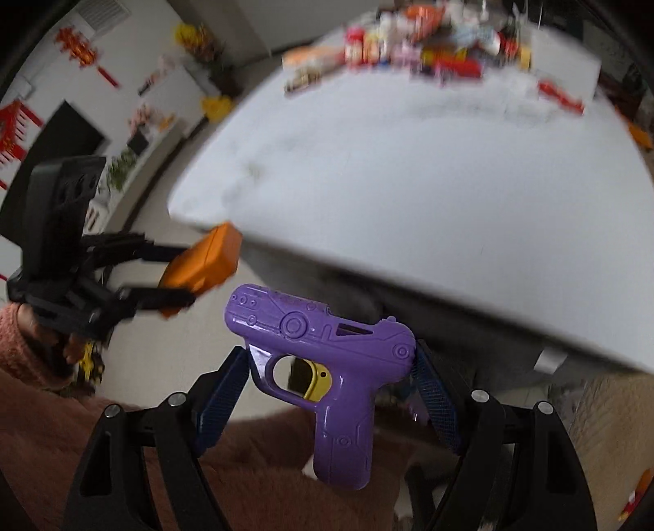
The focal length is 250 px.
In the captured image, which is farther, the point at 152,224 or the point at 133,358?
the point at 152,224

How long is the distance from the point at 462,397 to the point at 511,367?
35.0 cm

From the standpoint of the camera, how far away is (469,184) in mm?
188

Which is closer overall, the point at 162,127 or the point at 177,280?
the point at 177,280

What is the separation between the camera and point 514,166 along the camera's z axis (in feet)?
0.581

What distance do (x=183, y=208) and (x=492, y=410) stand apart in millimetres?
399

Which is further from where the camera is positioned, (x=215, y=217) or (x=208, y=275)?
(x=215, y=217)

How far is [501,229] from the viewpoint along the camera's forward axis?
16.6 cm

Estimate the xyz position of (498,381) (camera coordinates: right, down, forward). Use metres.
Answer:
(0.347, 0.199, 0.402)

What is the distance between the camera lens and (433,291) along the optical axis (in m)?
0.171

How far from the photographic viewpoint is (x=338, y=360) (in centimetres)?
9.7

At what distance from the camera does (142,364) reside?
4.029 feet

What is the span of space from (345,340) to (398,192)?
0.525 ft

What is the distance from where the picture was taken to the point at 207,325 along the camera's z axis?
1.145 meters

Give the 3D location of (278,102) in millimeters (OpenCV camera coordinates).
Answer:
(-87, -311, 341)

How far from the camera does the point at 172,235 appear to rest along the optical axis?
147.7 cm

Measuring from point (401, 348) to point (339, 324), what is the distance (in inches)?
1.08

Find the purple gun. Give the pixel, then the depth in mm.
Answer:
(328, 367), 100 mm
